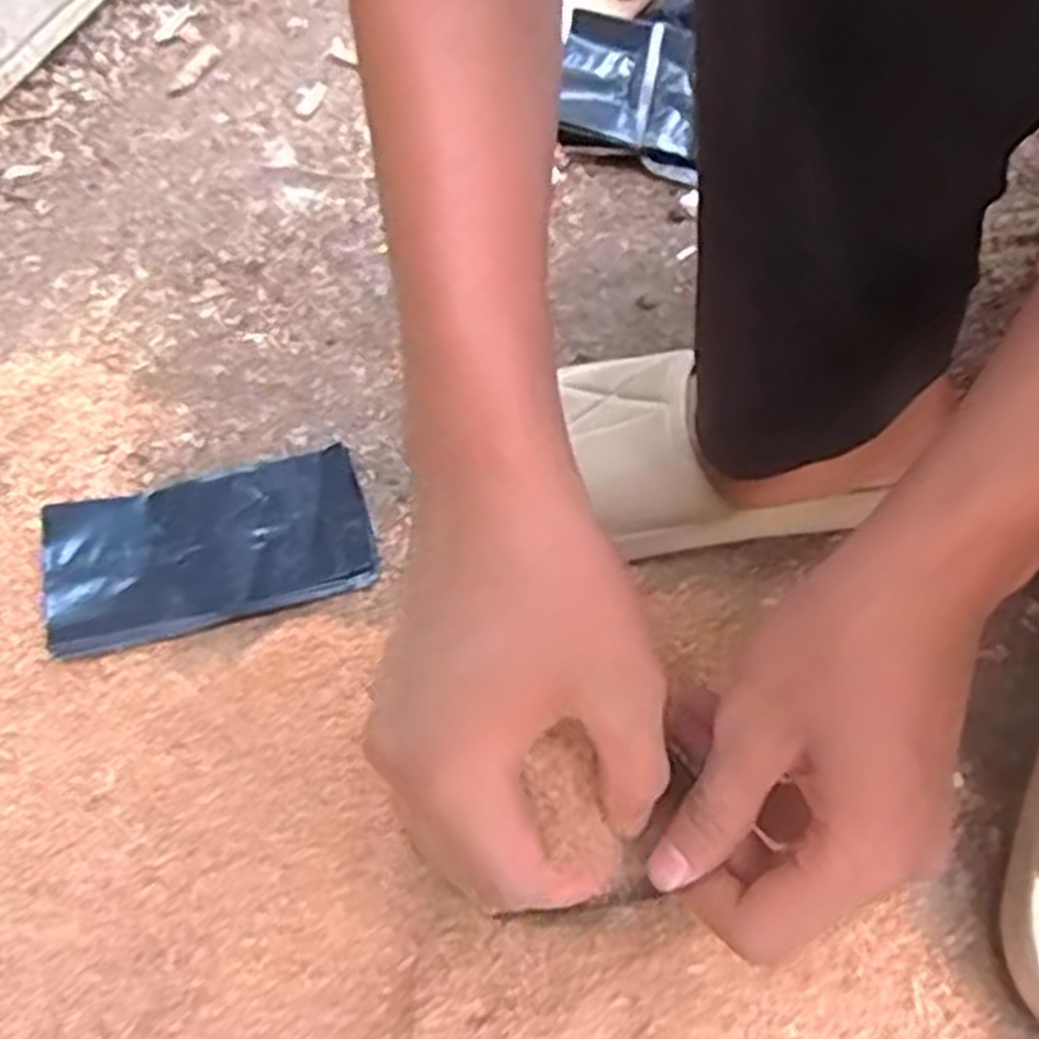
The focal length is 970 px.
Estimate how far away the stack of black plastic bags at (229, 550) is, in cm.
49.3
